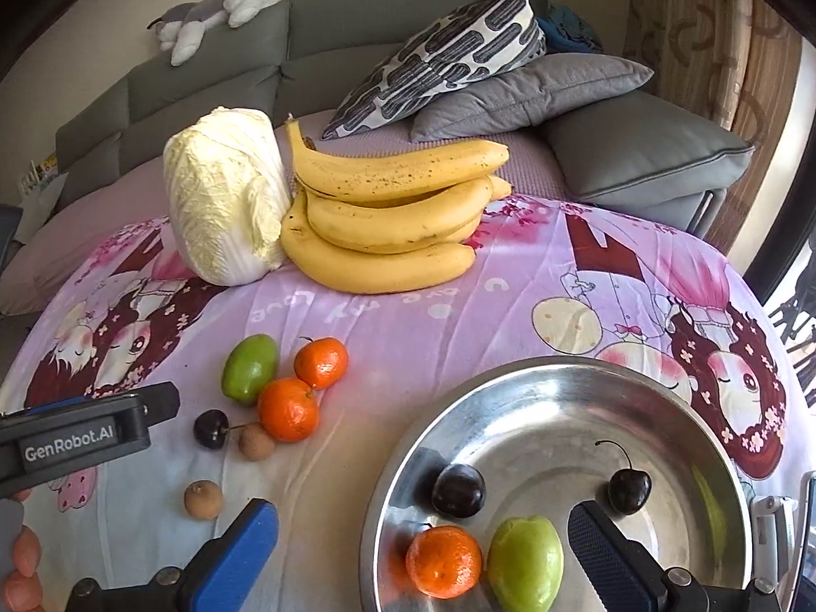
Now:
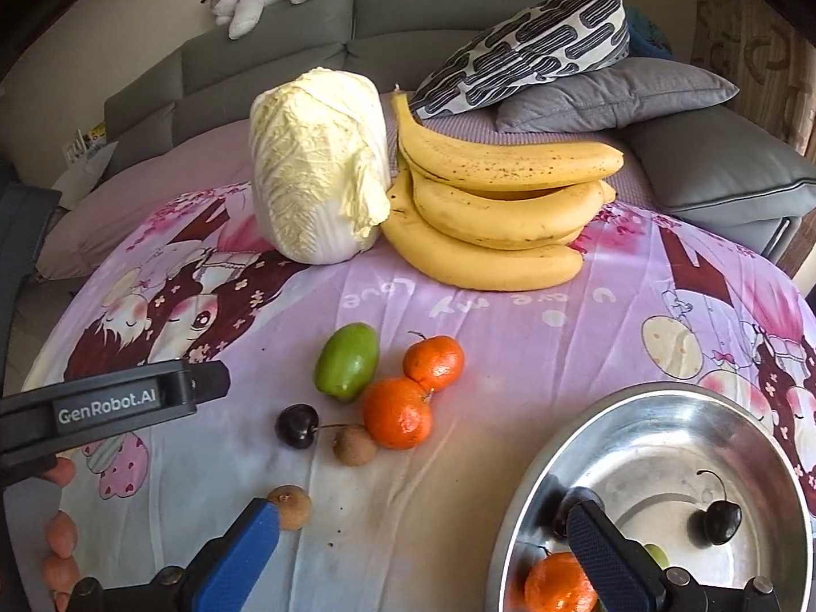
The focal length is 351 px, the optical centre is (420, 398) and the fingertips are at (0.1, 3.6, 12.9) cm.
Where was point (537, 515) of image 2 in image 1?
[413, 494]
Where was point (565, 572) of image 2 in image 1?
[436, 543]
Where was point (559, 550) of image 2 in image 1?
[441, 525]
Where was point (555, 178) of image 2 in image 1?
[435, 180]
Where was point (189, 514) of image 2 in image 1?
[130, 519]
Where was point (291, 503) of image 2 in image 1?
[203, 493]
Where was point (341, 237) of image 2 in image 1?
[247, 259]
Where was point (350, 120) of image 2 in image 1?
[242, 154]
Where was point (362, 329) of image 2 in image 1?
[262, 339]
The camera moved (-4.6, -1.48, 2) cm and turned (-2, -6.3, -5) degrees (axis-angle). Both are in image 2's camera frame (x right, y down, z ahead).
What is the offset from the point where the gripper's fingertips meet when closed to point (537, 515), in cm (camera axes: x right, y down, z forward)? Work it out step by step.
Match in image 1: (413, 494)
Lens distortion: too large to triangulate
Depth by eye: about 15.9 cm
Right of the camera: about 5.7 cm
Down from the camera: about 5.7 cm
From the fingertips = (right, down, depth) - fingertips = (5.7, 5.7, 15.9) - (0.1, 3.6, 12.9) = (5.6, 2.1, 3.0) cm
If I closed now, would that point be between the fingertips? no
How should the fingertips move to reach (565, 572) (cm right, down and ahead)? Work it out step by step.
Match in image 1: (436, 543)
Lens distortion: too large to triangulate
Depth by eye: about 13.6 cm
Right of the camera: about 6.6 cm
Down from the camera: about 7.9 cm
From the fingertips = (right, down, depth) - fingertips = (6.6, 7.9, 13.6) - (0.1, 3.6, 12.9) = (6.5, 4.3, 0.7) cm
If I closed now, would that point be between the fingertips? no
